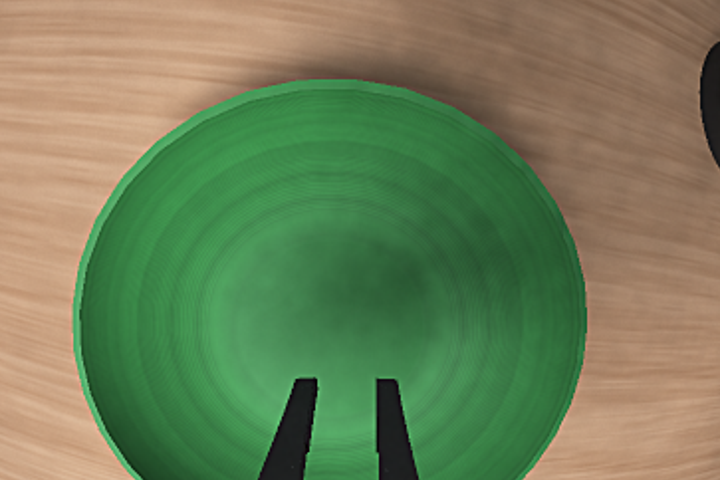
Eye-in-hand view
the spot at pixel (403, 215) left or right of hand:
Right
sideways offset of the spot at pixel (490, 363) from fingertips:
Right 6 cm
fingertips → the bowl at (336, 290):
4 cm
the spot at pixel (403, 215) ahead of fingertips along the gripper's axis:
5 cm
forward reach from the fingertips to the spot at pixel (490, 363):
3 cm
